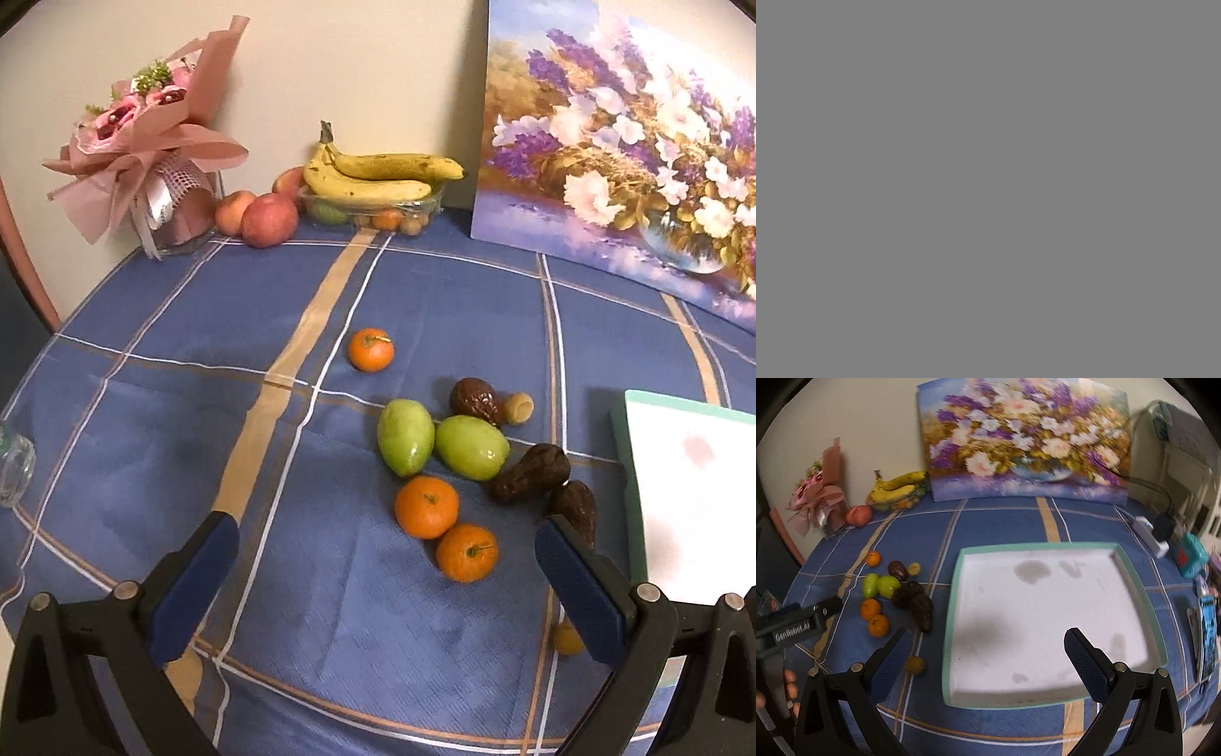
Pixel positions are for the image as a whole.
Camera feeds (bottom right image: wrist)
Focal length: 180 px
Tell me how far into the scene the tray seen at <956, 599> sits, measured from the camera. 24.5 centimeters
